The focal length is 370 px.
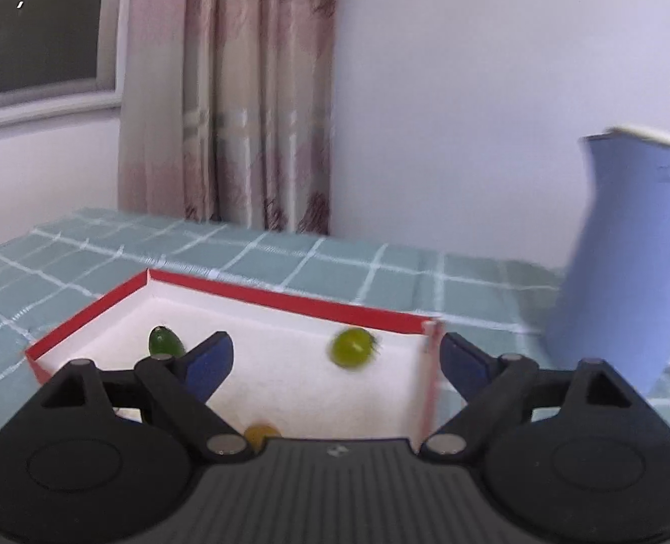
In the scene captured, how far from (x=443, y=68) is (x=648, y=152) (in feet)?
3.034

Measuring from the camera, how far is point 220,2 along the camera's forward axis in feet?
2.332

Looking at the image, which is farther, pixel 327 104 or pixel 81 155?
pixel 327 104

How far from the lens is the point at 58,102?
68.7cm

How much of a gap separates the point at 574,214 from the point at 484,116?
15.67 inches

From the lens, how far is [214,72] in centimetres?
79.2

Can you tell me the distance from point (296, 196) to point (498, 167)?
62.1 centimetres

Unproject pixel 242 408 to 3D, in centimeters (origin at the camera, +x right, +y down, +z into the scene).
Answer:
(-6.9, 10.4, 26.4)

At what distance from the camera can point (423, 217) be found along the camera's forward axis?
117.6cm

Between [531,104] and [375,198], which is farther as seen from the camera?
[375,198]

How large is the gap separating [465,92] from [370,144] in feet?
1.192

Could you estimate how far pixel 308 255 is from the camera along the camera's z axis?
516mm

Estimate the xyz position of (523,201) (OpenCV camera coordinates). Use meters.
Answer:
(0.560, -0.202, 0.995)

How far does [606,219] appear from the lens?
25.3cm

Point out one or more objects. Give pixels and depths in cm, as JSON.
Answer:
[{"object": "blurred green fruit", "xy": [353, 347], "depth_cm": 30.0}]

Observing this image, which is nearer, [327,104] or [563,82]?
[563,82]

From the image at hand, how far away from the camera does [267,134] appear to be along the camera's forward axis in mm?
975

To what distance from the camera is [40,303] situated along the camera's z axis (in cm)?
35.7
